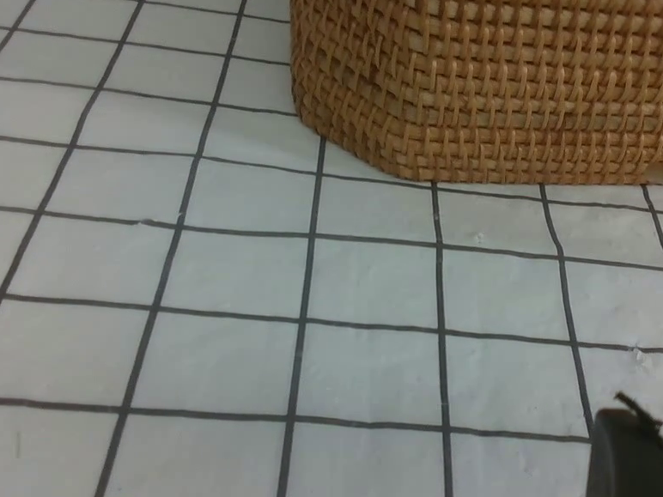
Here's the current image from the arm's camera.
I'd like the distance from the camera to the point at column 535, row 95.
A. 30.8 centimeters
B. 115.5 centimeters
C. 59.7 centimeters
D. 223.4 centimeters
A.
I'd like the distance from the camera to the point at column 417, row 300.
A. 6.1 centimeters
B. 28.4 centimeters
C. 13.1 centimeters
B.
I'd like the distance from the camera to the point at column 401, row 99.
A. 58.3 centimeters
B. 16.5 centimeters
C. 31.0 centimeters
C.
I'd like the distance from the camera to the point at column 52, row 102.
A. 35.2 centimeters
B. 51.8 centimeters
A.
I'd like the distance from the camera to the point at column 477, row 196.
A. 72.4 centimeters
B. 158.1 centimeters
C. 33.2 centimeters
C.
